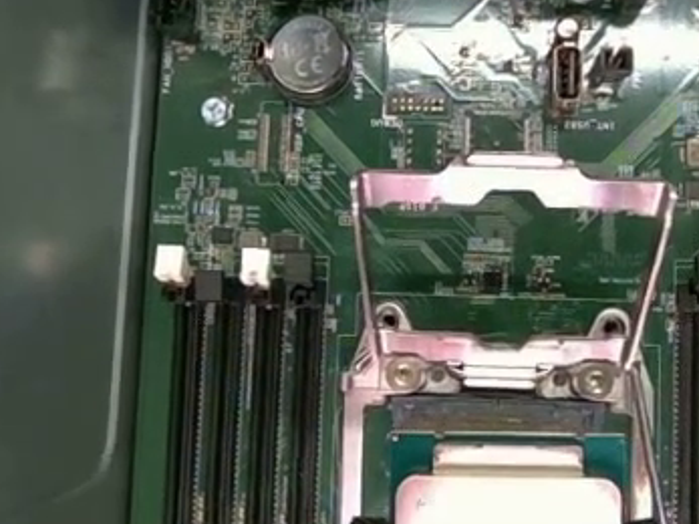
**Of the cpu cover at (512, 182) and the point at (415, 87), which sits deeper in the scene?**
My answer is the point at (415, 87).

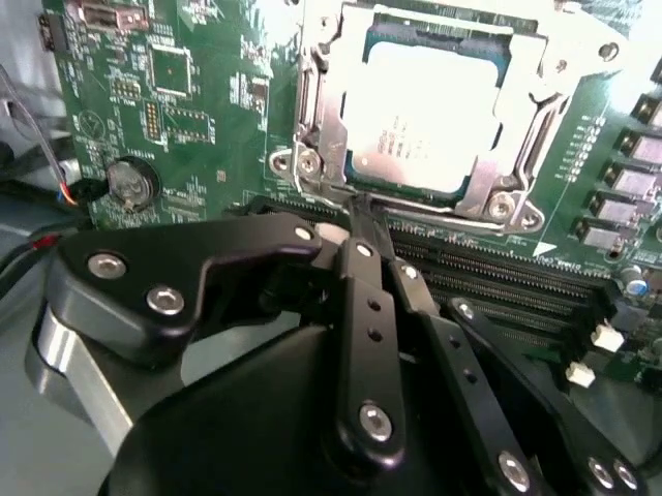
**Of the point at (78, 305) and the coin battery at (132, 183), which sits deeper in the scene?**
My answer is the coin battery at (132, 183).

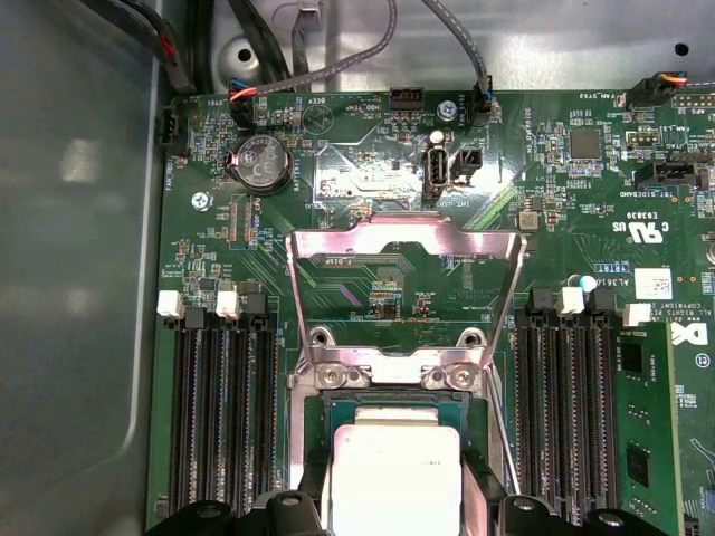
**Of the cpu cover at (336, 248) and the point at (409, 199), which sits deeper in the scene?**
My answer is the point at (409, 199).

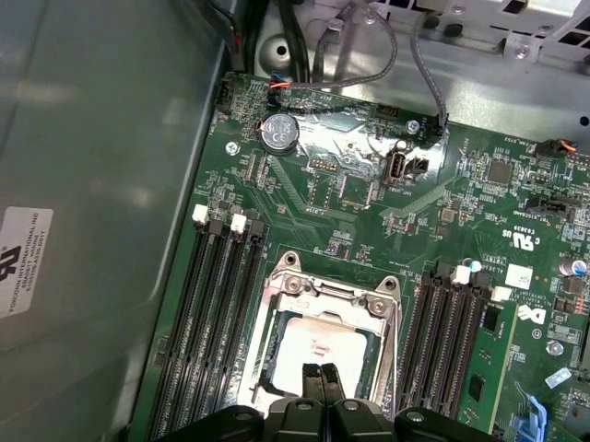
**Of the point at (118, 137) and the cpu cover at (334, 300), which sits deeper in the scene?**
My answer is the cpu cover at (334, 300).

